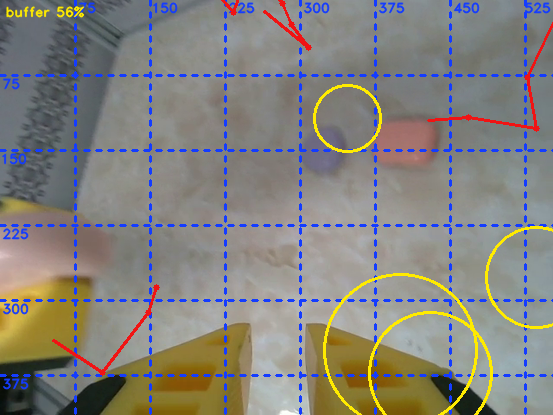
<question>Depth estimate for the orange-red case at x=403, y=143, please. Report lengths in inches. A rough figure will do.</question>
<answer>13 inches</answer>
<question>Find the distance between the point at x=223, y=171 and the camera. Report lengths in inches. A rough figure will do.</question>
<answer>19 inches</answer>
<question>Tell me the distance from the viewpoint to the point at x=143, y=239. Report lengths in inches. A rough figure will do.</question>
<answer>21 inches</answer>
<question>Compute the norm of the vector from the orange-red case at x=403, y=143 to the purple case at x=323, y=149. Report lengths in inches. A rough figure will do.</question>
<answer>3 inches</answer>
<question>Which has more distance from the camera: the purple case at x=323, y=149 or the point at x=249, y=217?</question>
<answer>The point at x=249, y=217</answer>
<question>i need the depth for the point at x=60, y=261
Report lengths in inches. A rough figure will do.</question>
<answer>5 inches</answer>
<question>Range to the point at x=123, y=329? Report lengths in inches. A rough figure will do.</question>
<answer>20 inches</answer>
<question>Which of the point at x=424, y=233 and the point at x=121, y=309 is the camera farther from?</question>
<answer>The point at x=121, y=309</answer>
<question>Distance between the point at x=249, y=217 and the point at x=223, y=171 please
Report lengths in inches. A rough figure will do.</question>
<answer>3 inches</answer>
